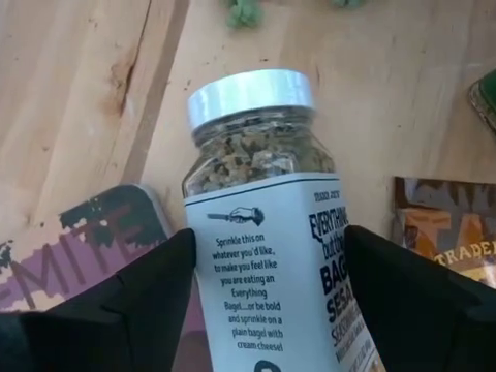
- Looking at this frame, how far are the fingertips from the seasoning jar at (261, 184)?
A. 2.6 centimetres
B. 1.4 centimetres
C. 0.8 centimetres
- A
